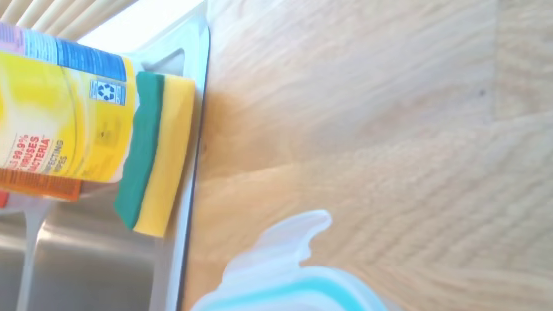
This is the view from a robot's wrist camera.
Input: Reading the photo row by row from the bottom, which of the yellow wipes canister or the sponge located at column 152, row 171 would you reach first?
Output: The sponge
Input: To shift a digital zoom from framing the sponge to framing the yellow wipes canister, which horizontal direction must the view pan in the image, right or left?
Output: Left
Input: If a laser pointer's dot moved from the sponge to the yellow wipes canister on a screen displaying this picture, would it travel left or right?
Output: Left
